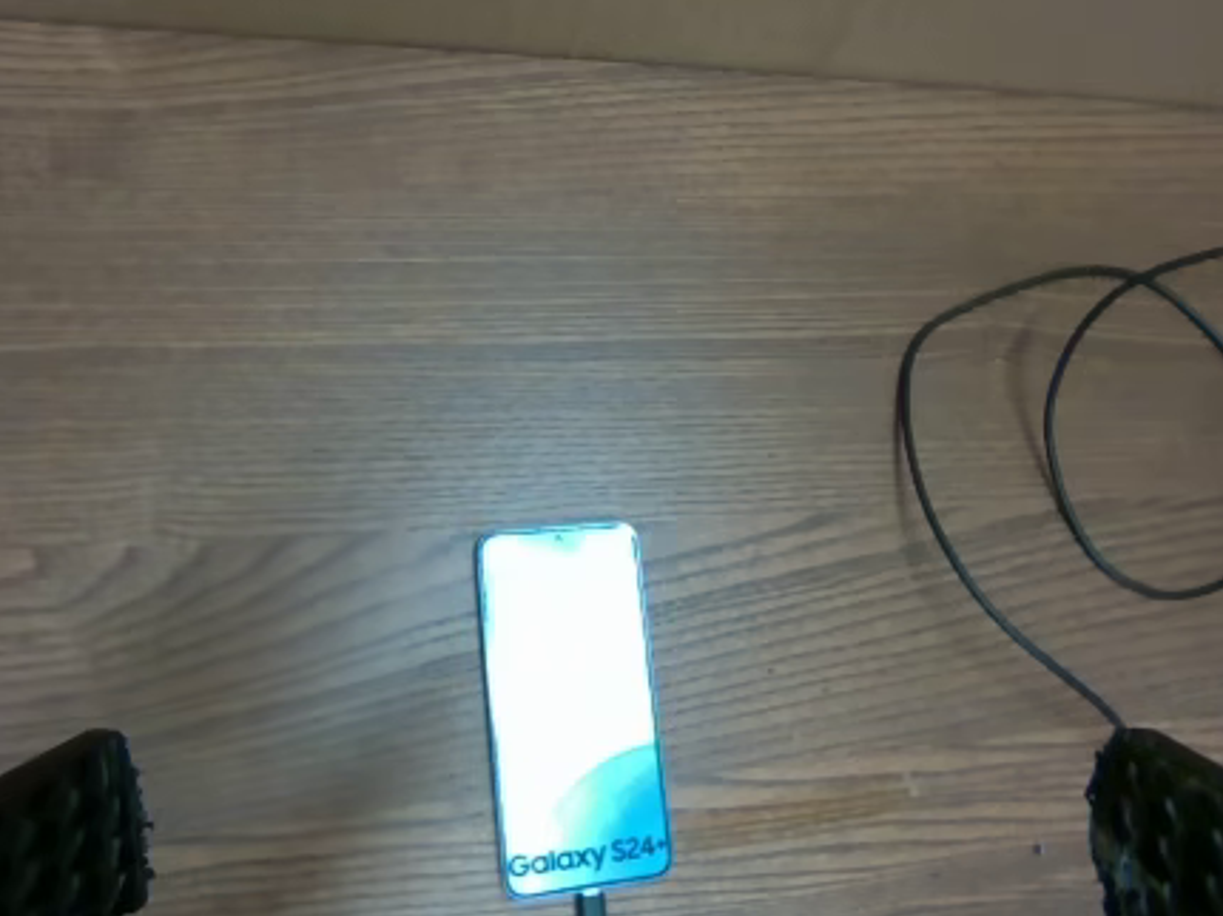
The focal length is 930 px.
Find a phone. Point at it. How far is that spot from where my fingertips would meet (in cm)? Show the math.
Where the fingertips would meet: pixel (578, 784), depth ~ 9.5 cm
Phone: pixel (564, 615), depth ~ 42.1 cm
Forward = object depth - fingertip depth = 42.1 - 9.5 = 32.6 cm
Right of the fingertips ~ -1.0 cm
Down from the fingertips ~ 3.8 cm
Straight-line distance = sqrt(forward**2 + right**2 + down**2) = sqrt(32.6**2 + (-1.0)**2 + 3.8**2) = 32.8 cm
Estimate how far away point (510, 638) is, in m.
0.41
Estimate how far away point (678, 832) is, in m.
0.42
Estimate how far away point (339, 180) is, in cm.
45.3
